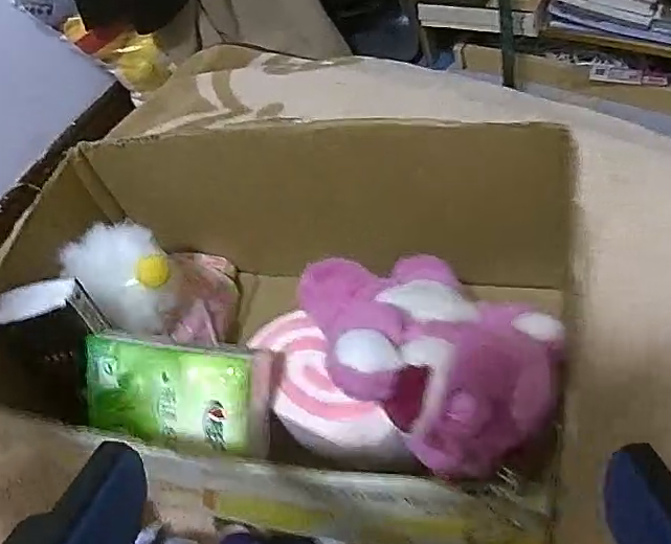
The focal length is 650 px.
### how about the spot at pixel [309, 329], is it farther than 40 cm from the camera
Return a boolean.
false

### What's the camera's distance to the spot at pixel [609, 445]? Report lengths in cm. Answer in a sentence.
The distance from the camera to the spot at pixel [609, 445] is 26.5 cm.

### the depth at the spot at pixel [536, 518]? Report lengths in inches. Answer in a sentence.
The distance from the camera to the spot at pixel [536, 518] is 6.8 in.

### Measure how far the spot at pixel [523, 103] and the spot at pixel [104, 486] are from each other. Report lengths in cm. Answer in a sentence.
The vector from the spot at pixel [523, 103] to the spot at pixel [104, 486] has a length of 41.2 cm.

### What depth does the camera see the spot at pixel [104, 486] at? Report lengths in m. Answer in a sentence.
The z-distance from the camera to the spot at pixel [104, 486] is 0.096 m.

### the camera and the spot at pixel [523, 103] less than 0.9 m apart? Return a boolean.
true

